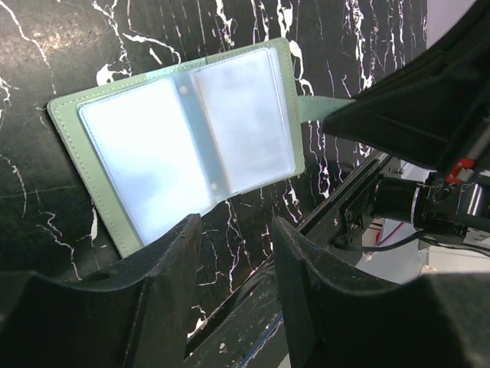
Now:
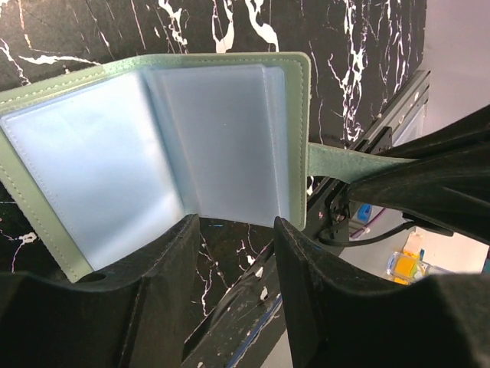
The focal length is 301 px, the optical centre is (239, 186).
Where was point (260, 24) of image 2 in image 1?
[289, 40]
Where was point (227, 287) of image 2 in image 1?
[251, 269]
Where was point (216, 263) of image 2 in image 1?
[243, 241]
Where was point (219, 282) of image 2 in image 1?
[245, 261]
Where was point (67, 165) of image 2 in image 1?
[144, 117]
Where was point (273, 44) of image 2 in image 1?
[298, 58]
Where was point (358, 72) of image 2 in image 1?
hidden
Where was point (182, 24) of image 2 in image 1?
[232, 30]
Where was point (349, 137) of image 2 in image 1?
[361, 152]
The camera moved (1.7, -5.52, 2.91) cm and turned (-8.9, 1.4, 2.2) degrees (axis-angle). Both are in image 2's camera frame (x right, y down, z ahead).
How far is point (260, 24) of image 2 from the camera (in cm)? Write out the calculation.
In image 1: (289, 40)
Lens distortion: small
With the camera's turn undone = (289, 40) rotated by (8.9, -1.4, -2.2) degrees = (279, -24)
Disparity in y = -24 - 24 = -48 px
Pixels from centre = -24 - 186 = -210 px
Depth = (focal length * move down - pixels from centre * move ahead) / disparity = (301 * (-5.52) - (-210) * 2.91) / (-48) = (-1661.52 - (-611.1)) / (-48) = -1050.42 / (-48) = 21.9 cm
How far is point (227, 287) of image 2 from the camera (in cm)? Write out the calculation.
In image 1: (251, 269)
Lens distortion: small
With the camera's turn undone = (251, 269) rotated by (8.9, -1.4, -2.2) degrees = (246, 220)
Disparity in y = 220 - 287 = -67 px
Pixels from centre = 220 - 186 = 34 px
Depth = (focal length * move down - pixels from centre * move ahead) / disparity = (301 * (-5.52) - 34 * 2.91) / (-67) = (-1661.52 - 98.94) / (-67) = -1760.46 / (-67) = 26.3 cm
